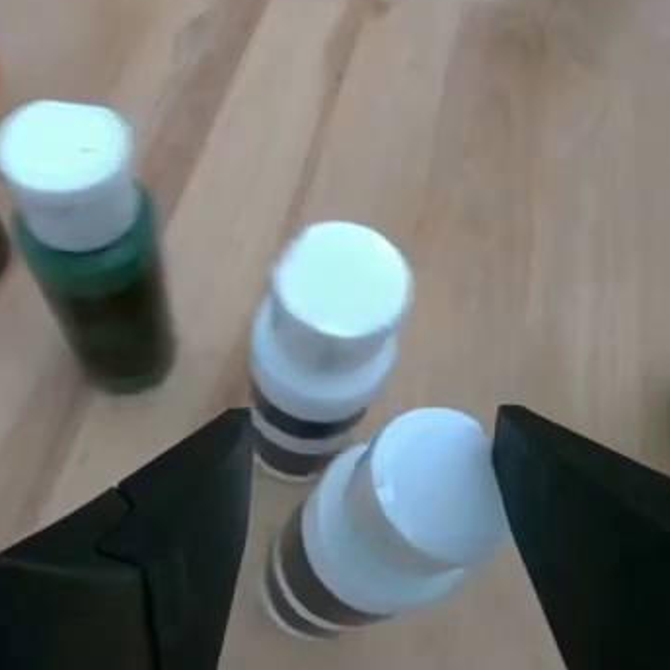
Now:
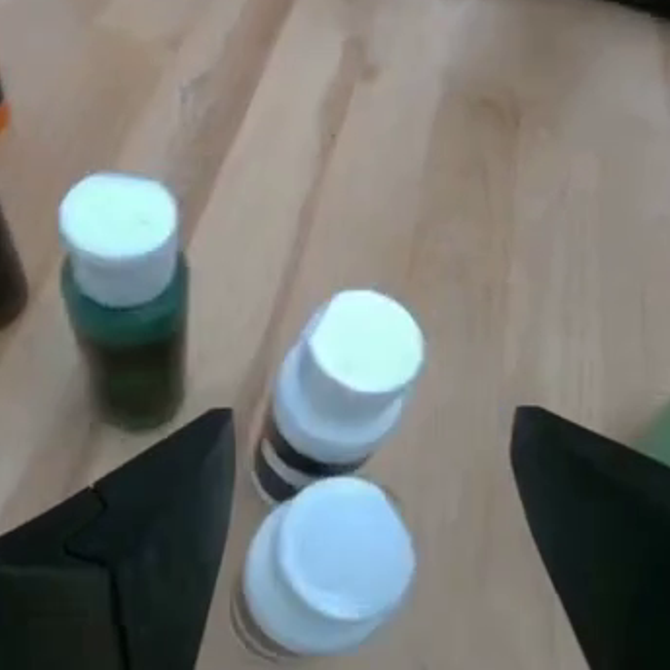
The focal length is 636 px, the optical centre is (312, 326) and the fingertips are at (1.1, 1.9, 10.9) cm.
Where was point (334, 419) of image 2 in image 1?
[315, 372]
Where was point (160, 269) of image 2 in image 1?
[115, 206]
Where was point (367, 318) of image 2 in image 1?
[344, 253]
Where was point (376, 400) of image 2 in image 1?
[360, 346]
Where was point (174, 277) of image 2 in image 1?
[137, 217]
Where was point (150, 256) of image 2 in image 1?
[101, 190]
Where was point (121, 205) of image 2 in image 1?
[62, 132]
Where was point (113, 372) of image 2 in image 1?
[84, 327]
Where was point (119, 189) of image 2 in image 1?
[60, 115]
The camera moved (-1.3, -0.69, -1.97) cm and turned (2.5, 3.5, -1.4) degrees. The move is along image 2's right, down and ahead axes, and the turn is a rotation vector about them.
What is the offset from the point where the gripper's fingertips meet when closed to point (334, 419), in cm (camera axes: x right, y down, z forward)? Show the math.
Match in image 1: (315, 372)
Lens distortion: small
Corrected for the turn = (315, 372) rotated by (-2.5, -3.5, 1.4) degrees = (275, 400)
Disparity in x = 275 − 334 = -59 px
Pixels from centre = 275 − 312 = -37 px
Depth = (focal length × move right − pixels from centre × move ahead) / disparity = (636 × (-1.3) − (-37) × (-1.97)) / (-59) = (-826.8 − 72.89) / (-59) = -899.69 / (-59) = 15.2 cm
Right of the camera = (x − centre x) × depth / focal length = (334 − 312) × 15.2 / 636 = 0.5 cm
Down from the camera = (y − centre y) × depth / focal length = (419 − 326) × 15.2 / 636 = 2.2 cm
From the fingertips = (right, down, depth) − fingertips = (0.5, 2.2, 15.2) − (1.1, 1.9, 10.9) = (-0.6, 0.3, 4.3) cm
If I closed now, would that point be between the fingertips? no
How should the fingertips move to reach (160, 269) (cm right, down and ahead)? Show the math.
Match in image 1: (115, 206)
Lens distortion: small
Corrected for the turn = (115, 206) rotated by (-2.5, -3.5, 1.4) degrees = (76, 227)
Disparity in x = 76 − 160 = -84 px
Pixels from centre = 76 − 312 = -236 px
Depth = (focal length × move right − pixels from centre × move ahead) / disparity = (636 × (-1.3) − (-236) × (-1.97)) / (-84) = (-826.8 − 464.92) / (-84) = -1291.72 / (-84) = 15.4 cm
Right of the camera = (x − centre x) × depth / focal length = (160 − 312) × 15.4 / 636 = -3.7 cm
Down from the camera = (y − centre y) × depth / focal length = (269 − 326) × 15.4 / 636 = -1.4 cm
From the fingertips = (right, down, depth) − fingertips = (-3.7, -1.4, 15.4) − (1.1, 1.9, 10.9) = (-4.8, -3.3, 4.5) cm
If I closed now, would that point be between the fingertips? no
